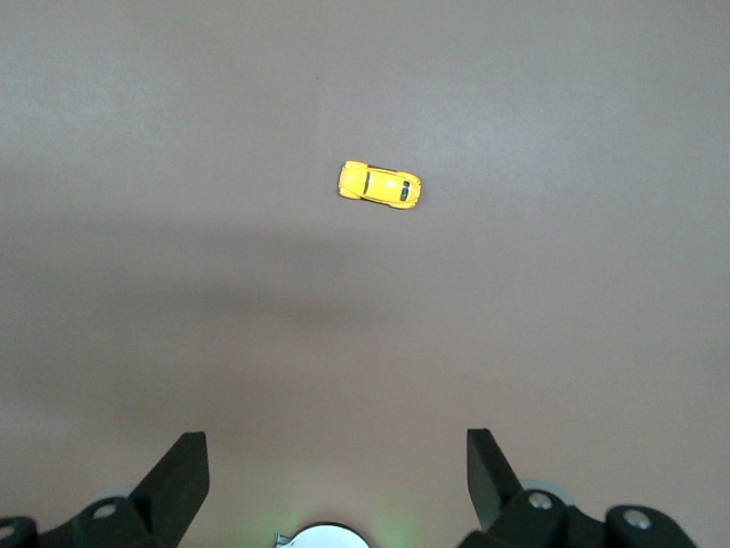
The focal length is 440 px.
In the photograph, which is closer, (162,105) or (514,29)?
(514,29)

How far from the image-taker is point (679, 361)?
2.008 ft

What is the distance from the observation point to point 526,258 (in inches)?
23.38

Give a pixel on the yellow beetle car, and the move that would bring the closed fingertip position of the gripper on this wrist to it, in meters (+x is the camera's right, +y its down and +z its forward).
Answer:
[381, 183], offset (0.028, -0.174, 0.380)

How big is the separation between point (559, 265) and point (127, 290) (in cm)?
60.6

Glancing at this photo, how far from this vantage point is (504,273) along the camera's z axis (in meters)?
0.600

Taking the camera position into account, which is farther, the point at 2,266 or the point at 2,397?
the point at 2,397

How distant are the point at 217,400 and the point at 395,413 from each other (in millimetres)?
267

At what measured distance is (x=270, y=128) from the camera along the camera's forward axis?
575 millimetres

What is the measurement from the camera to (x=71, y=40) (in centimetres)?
56.4

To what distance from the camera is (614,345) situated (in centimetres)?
61.2

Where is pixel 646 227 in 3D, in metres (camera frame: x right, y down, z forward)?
(0.367, -0.063, 0.577)

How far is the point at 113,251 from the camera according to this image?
618 millimetres

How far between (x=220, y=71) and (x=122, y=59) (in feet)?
0.426

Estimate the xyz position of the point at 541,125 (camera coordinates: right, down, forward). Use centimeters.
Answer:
(22.0, -19.2, 55.8)

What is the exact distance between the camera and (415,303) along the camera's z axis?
24.19 inches

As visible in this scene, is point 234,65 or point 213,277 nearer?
point 234,65

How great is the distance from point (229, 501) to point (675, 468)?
68.0 centimetres
